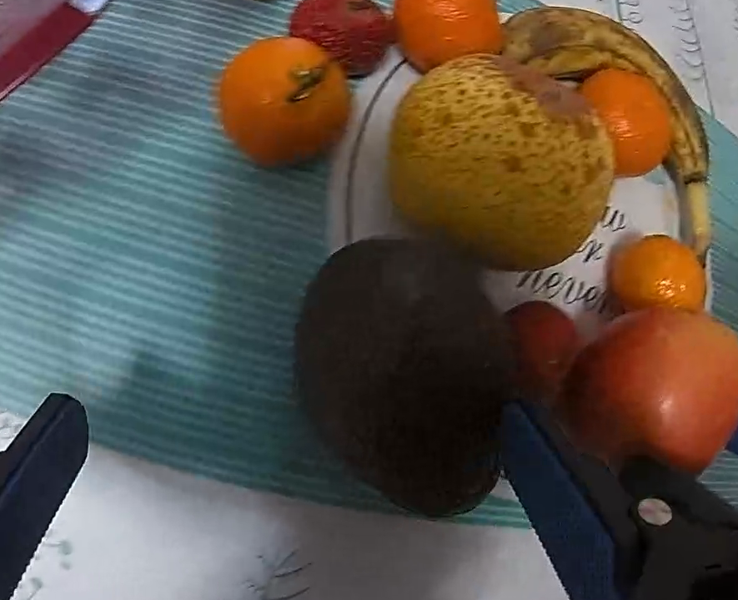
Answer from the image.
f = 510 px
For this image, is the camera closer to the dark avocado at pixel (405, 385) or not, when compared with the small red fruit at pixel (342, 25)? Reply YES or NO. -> YES.
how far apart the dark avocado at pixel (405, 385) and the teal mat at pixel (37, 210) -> ~122 millimetres.
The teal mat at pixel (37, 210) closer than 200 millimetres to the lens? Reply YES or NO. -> YES.
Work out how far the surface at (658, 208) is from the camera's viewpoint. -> ~217 millimetres.
